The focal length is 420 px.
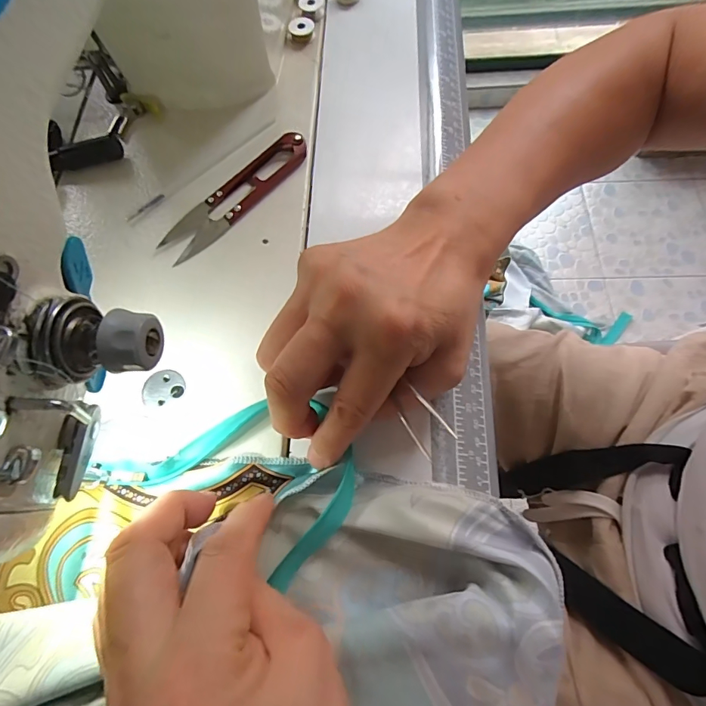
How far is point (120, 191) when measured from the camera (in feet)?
0.912

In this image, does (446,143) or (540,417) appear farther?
(540,417)

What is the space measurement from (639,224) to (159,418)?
130.7 centimetres

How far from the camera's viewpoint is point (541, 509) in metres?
0.441

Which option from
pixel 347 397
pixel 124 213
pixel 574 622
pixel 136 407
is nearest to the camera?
pixel 347 397

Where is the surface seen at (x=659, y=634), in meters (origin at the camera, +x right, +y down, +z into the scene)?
(0.224, 0.205, 0.323)

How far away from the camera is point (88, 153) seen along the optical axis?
0.916 feet

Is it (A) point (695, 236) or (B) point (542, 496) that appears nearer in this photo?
(B) point (542, 496)

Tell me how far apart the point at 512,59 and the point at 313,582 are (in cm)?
152.1

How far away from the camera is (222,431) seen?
0.220 metres

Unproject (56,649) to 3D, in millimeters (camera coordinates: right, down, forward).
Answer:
(-129, 128, 185)

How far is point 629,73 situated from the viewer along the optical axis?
0.254 metres

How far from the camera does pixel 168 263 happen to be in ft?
0.855

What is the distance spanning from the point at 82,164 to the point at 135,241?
78 millimetres

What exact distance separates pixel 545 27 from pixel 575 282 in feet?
2.540

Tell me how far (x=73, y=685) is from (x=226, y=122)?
335mm

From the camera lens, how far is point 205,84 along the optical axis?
0.288 m

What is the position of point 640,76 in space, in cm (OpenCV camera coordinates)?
(17.3, -16.6, 25.2)

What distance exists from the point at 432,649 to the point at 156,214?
0.918ft

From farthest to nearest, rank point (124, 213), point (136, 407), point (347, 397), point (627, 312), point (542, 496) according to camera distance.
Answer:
point (627, 312) → point (542, 496) → point (124, 213) → point (136, 407) → point (347, 397)

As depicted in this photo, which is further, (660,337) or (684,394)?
(660,337)

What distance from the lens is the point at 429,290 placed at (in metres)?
0.185

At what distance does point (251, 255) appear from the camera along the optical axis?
0.264 meters
